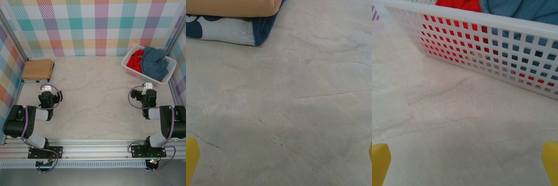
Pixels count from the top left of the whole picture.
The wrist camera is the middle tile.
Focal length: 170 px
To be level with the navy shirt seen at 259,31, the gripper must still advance 13 centimetres.
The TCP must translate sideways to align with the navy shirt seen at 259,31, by 3 centimetres left.
